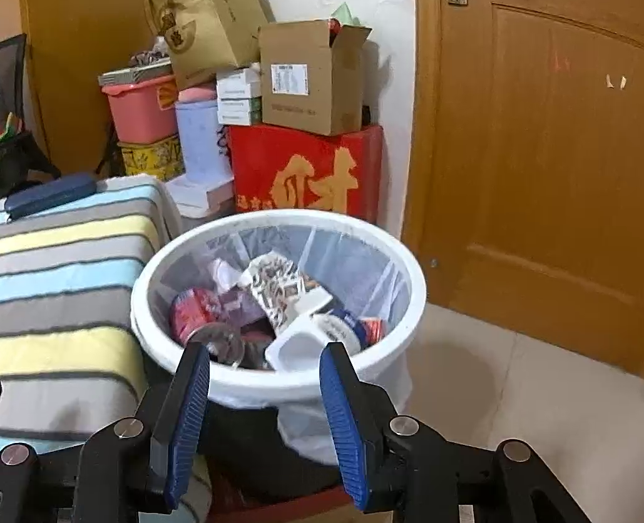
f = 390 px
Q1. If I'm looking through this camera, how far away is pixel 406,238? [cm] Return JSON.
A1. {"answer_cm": 104.9}

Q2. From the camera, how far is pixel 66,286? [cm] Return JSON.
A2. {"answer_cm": 28.8}

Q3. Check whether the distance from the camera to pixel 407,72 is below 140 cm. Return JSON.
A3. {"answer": true}

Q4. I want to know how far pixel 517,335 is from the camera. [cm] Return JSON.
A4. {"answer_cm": 98.7}

